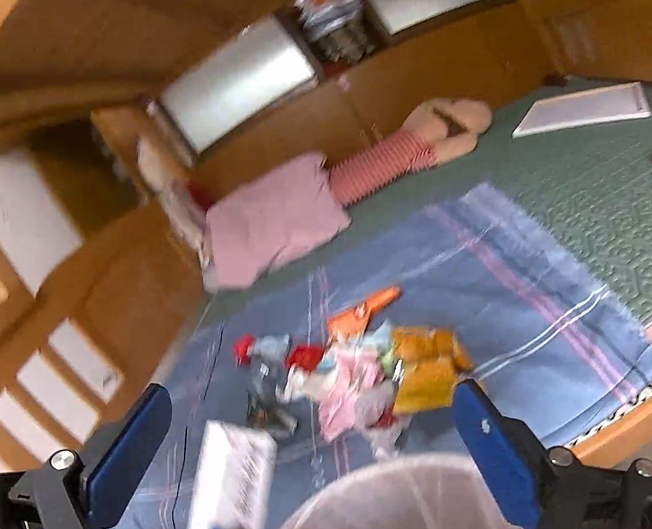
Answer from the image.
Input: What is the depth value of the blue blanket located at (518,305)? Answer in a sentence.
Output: I'd estimate 44.4 cm.
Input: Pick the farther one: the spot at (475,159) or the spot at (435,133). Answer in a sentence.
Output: The spot at (435,133), it's more distant.
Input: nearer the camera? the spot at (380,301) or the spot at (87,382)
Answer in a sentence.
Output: The spot at (380,301) is nearer.
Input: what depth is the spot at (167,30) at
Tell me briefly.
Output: Looks like 100.6 cm.
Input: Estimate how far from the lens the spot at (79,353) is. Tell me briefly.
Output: Around 71.6 cm.
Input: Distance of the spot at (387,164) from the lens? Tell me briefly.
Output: Roughly 124.9 cm.
